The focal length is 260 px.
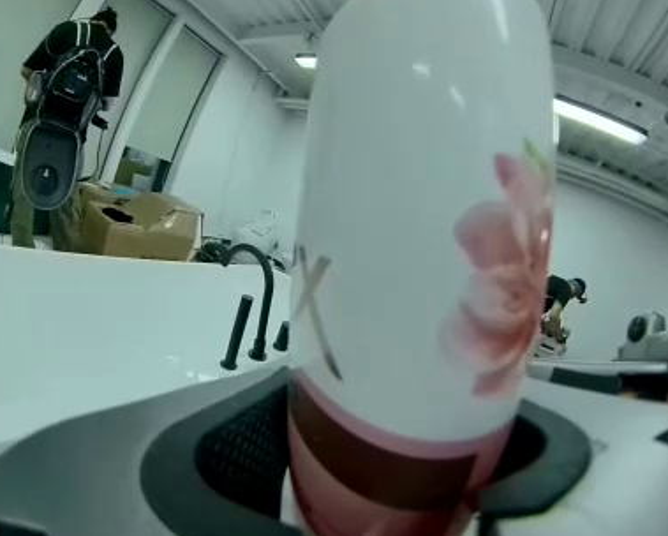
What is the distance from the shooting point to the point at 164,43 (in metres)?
2.263

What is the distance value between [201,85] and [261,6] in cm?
138.5

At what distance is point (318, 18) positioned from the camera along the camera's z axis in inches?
85.53

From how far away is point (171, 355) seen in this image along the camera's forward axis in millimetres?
623

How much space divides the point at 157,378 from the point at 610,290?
4209 mm

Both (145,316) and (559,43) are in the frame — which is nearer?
(145,316)

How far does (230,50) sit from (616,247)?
5.866 m

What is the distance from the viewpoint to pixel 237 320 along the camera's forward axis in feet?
2.069

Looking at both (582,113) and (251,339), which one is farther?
(582,113)

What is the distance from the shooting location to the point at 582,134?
2034mm

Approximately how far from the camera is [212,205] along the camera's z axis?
3922 millimetres

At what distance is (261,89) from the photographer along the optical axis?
12.159ft

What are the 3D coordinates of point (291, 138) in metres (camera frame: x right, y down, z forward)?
(-0.786, -2.248, 4.341)

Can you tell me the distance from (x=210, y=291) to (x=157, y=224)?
1286mm

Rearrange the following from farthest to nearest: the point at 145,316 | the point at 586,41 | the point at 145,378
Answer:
the point at 586,41, the point at 145,316, the point at 145,378

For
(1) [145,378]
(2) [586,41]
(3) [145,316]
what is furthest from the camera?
(2) [586,41]

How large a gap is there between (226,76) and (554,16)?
3.896 metres

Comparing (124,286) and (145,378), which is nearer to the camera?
(145,378)

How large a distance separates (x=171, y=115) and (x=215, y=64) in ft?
3.228

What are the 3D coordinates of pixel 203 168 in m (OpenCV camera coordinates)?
(-1.907, -1.385, 3.537)

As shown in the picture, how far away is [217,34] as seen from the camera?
269.3 cm

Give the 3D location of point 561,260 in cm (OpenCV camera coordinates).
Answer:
(280.4, -3.3, 261.4)

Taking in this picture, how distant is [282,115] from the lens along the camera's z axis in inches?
168.76
